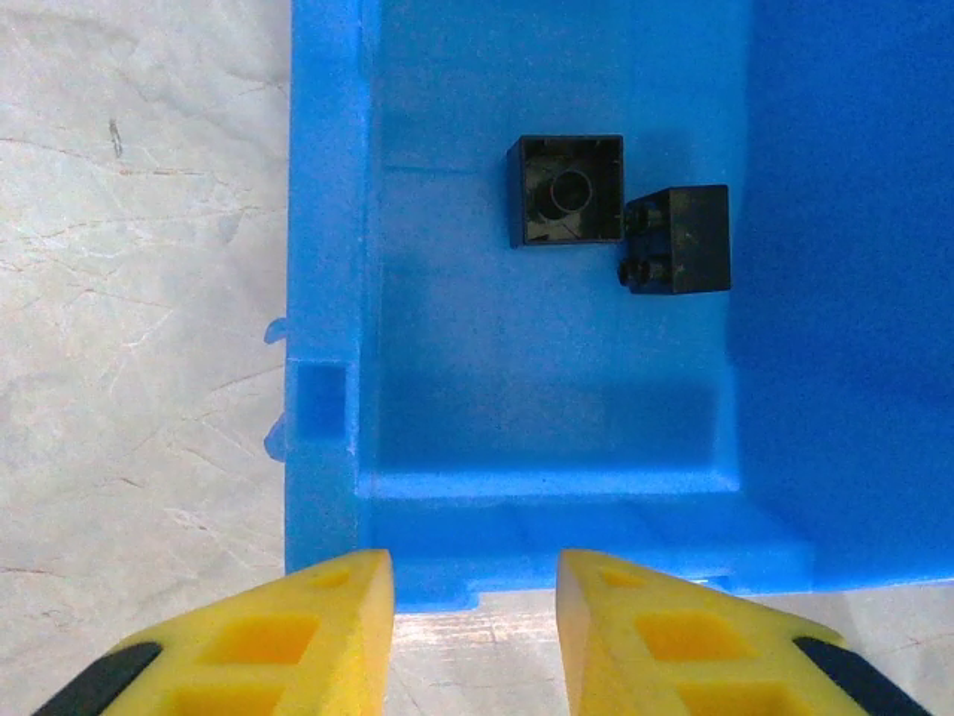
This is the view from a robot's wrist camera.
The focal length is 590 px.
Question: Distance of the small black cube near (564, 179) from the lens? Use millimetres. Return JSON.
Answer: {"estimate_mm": 175}

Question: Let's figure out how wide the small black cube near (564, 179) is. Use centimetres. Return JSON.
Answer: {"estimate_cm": 3.5}

